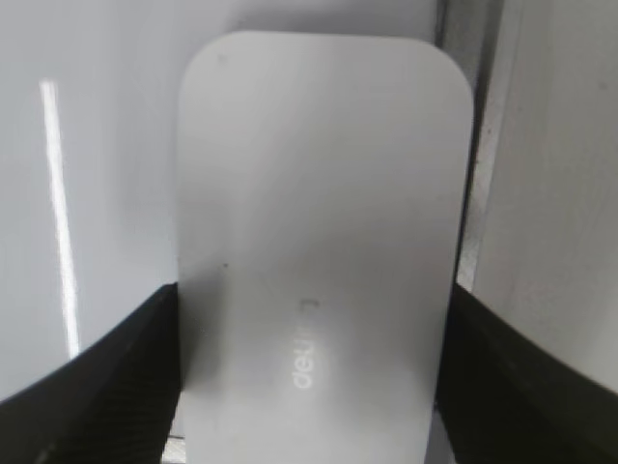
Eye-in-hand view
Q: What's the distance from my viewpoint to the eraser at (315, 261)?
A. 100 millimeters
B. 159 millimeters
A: A
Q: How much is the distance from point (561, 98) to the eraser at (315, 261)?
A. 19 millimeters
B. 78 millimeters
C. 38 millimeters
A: B
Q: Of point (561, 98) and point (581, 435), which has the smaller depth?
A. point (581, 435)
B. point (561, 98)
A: A
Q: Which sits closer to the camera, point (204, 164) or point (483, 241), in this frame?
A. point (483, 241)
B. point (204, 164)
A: B
